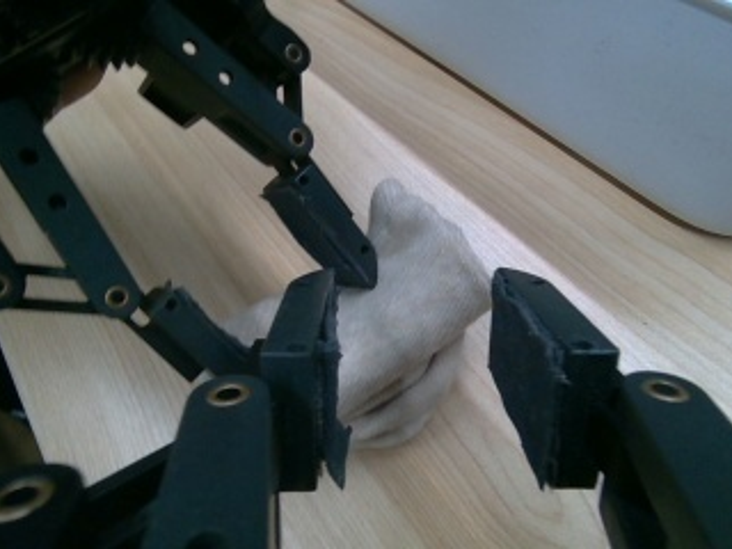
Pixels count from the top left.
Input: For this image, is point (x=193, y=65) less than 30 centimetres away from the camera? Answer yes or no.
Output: yes
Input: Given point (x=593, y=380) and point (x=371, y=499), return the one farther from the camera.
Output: point (x=371, y=499)
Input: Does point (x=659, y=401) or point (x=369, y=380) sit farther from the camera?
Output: point (x=369, y=380)
